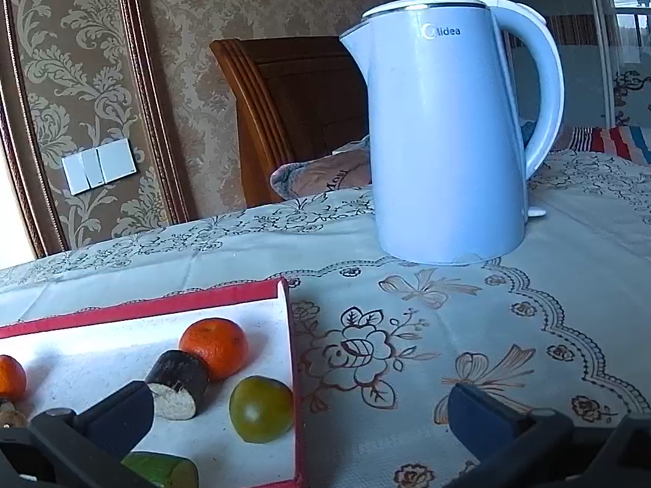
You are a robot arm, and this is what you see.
<question>With only the camera's flash as light, would the pale blue Midea kettle receive less flash light than the green fruit at 261,404?
(1) yes
(2) no</question>
<answer>1</answer>
<question>A card covers exactly one half of the image, left or right. Which half must it be if the pale blue Midea kettle is hidden?
(1) right
(2) left</question>
<answer>1</answer>
<question>If the gripper were directly over the pale blue Midea kettle but should be over the green fruit at 261,404, which way should it shift to correct the error, right or left?
(1) left
(2) right</question>
<answer>1</answer>
<question>Is the claim 'the green fruit at 261,404 is nearer the camera than the pale blue Midea kettle' false?
(1) yes
(2) no</question>
<answer>2</answer>
<question>If the green fruit at 261,404 and the pale blue Midea kettle were each laid flat in a case, which would need the longer case, the green fruit at 261,404 or the pale blue Midea kettle?
(1) the pale blue Midea kettle
(2) the green fruit</question>
<answer>1</answer>
